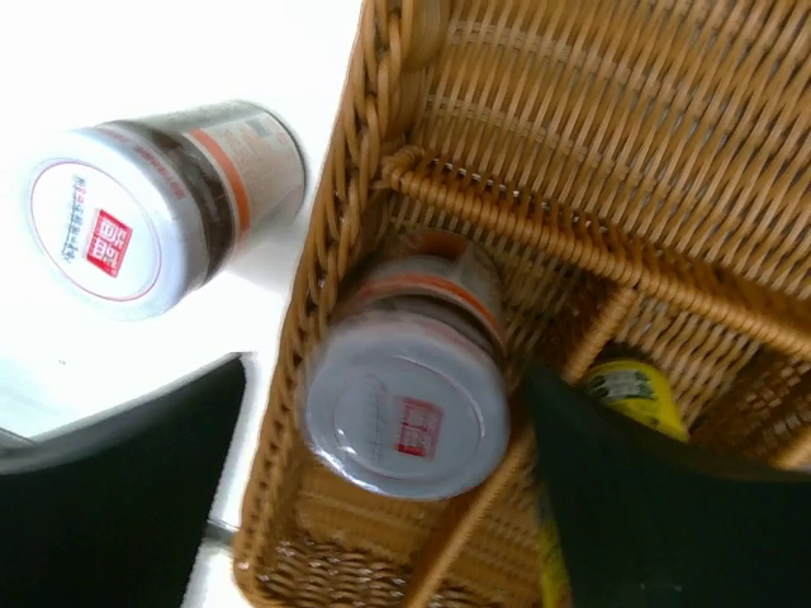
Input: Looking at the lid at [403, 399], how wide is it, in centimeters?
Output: about 5.9 cm
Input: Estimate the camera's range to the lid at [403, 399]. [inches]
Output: about 5.6 in
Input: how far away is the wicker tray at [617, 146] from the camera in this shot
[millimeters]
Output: about 190 mm
